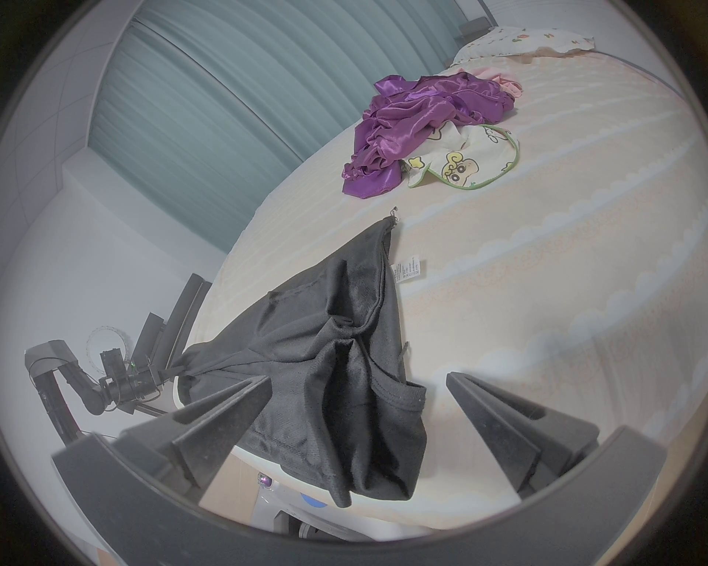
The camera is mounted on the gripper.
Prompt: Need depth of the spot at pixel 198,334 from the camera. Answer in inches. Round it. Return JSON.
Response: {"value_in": 21}

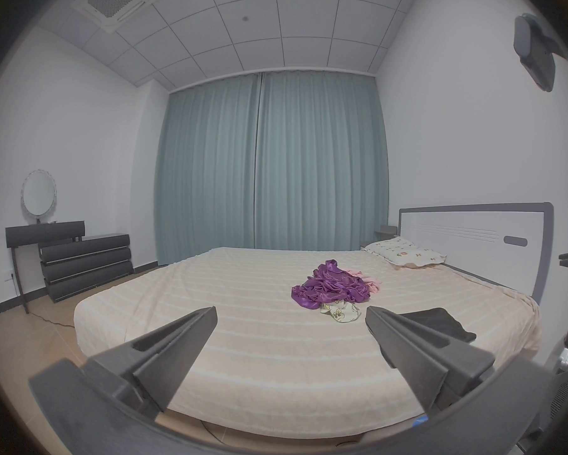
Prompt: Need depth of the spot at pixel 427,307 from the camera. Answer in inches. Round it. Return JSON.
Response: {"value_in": 19}

